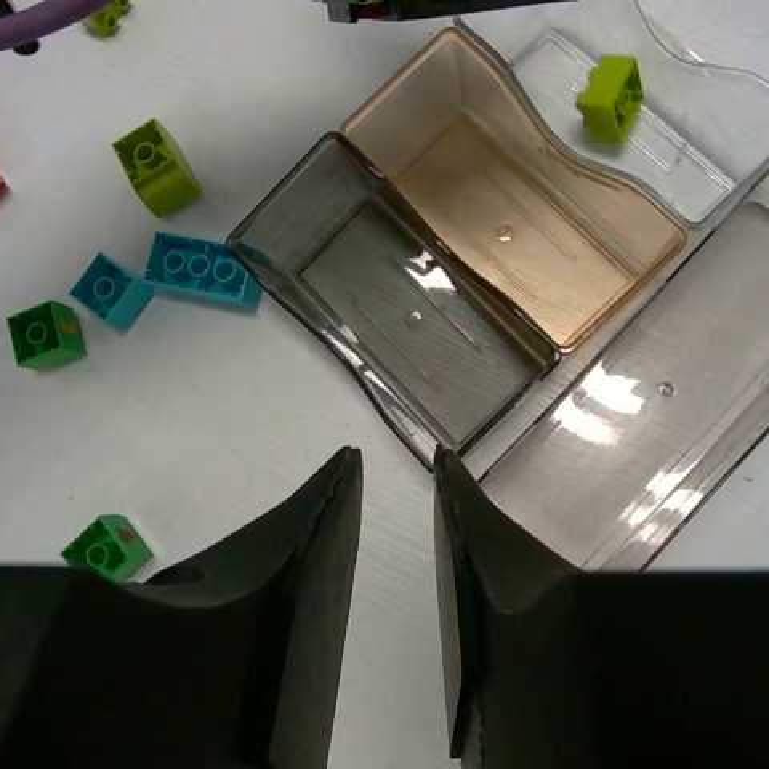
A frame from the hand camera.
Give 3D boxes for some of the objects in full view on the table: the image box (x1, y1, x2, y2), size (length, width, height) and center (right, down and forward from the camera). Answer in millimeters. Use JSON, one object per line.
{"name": "green toy block", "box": [114, 119, 202, 216], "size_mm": [56, 36, 23], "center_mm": [-139, -132, 395]}
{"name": "green toy block", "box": [8, 301, 87, 370], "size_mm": [35, 35, 22], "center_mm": [-204, -28, 393]}
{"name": "blue toy block", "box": [70, 253, 154, 332], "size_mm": [35, 33, 22], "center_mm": [-162, -55, 388]}

